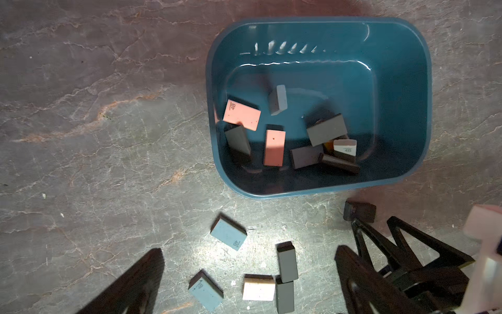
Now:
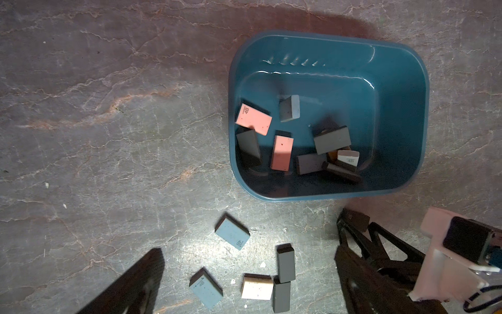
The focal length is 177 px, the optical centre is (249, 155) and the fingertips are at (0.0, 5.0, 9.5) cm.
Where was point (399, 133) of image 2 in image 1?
[401, 117]
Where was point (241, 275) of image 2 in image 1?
[241, 276]
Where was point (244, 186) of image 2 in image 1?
[232, 186]
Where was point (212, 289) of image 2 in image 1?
[212, 291]
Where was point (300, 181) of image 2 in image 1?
[295, 176]
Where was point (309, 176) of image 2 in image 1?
[305, 170]
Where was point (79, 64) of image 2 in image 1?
[65, 75]
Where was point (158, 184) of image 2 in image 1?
[150, 188]
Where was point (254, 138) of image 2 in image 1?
[243, 134]
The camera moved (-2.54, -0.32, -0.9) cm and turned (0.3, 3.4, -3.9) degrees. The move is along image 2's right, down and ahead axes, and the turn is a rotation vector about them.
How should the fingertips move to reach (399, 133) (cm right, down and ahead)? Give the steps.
Same point in image 1: (401, 117)
Lens distortion: small
With the camera's turn undone = (401, 117) rotated by (-0.3, -3.4, 3.9) degrees = (386, 129)
Parallax in x = 386 - 399 = -13 px
Pixels from centre = 386 - 249 = 137 px
Depth = (focal length · move right - pixels from centre · move ahead) / parallax = (177 · (-2.54) - 137 · (-0.9)) / (-13) = (-449.58 - (-123.3)) / (-13) = -326.28 / (-13) = 25.1 cm
Right of the camera ≈ 21.5 cm
Down from the camera ≈ -3.0 cm
From the fingertips = (right, down, depth) - fingertips = (21.5, -3.0, 25.1) - (0.0, 5.0, 9.5) = (21.5, -8.0, 15.6) cm
Between the fingers? no
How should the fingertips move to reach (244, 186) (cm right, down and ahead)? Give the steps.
Same point in image 1: (232, 186)
Lens distortion: small
With the camera's turn undone = (232, 186) rotated by (-0.3, -3.4, 3.9) degrees = (219, 186)
Parallax in x = 219 - 244 = -25 px
Pixels from centre = 219 - 249 = -30 px
Depth = (focal length · move right - pixels from centre · move ahead) / parallax = (177 · (-2.54) - (-30) · (-0.9)) / (-25) = (-449.58 - 27) / (-25) = -476.58 / (-25) = 19.1 cm
Right of the camera ≈ -0.5 cm
Down from the camera ≈ 3.1 cm
From the fingertips = (right, down, depth) - fingertips = (-0.5, 3.1, 19.1) - (0.0, 5.0, 9.5) = (-0.5, -1.9, 9.6) cm
Between the fingers? no
